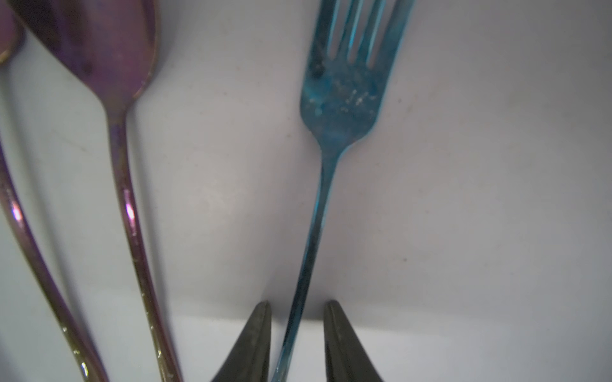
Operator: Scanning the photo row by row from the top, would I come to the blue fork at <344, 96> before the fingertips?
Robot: yes
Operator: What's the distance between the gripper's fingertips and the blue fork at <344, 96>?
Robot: around 8.4 cm
